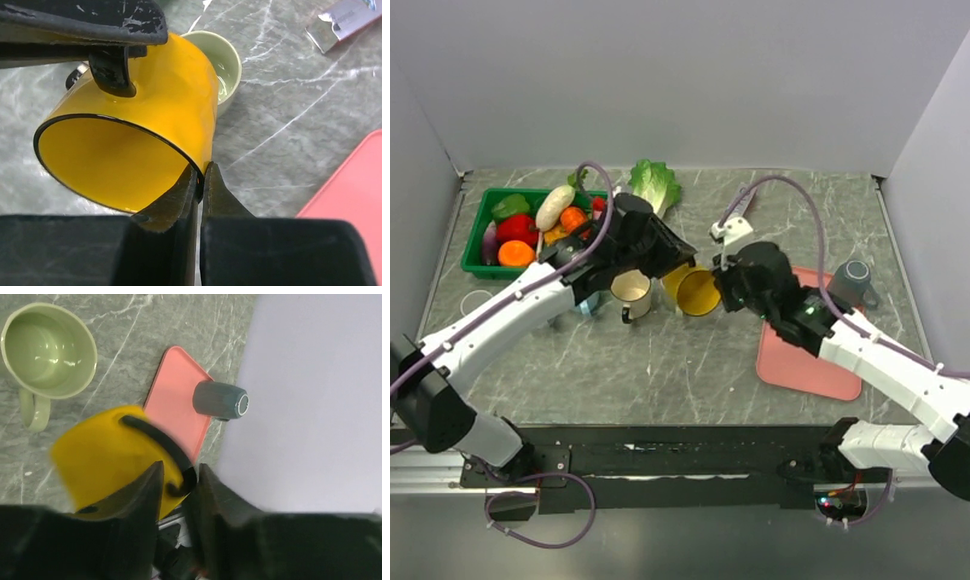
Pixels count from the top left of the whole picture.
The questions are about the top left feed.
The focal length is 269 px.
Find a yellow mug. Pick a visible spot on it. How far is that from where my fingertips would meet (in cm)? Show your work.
Where the fingertips would meet: at (202, 169), depth: about 14.9 cm
Yellow mug: at (159, 82), depth: about 13.0 cm
Ahead = object depth - fingertip depth = 13.0 - 14.9 = -1.9 cm
Right of the fingertips: about -2.0 cm
Down from the fingertips: about -4.4 cm
Total distance = sqrt(ahead^2 + right^2 + down^2) = sqrt((-1.9)^2 + (-2.0)^2 + (-4.4)^2) = 5.2 cm
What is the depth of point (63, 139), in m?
0.14
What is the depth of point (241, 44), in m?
0.38
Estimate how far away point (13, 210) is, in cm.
33.8
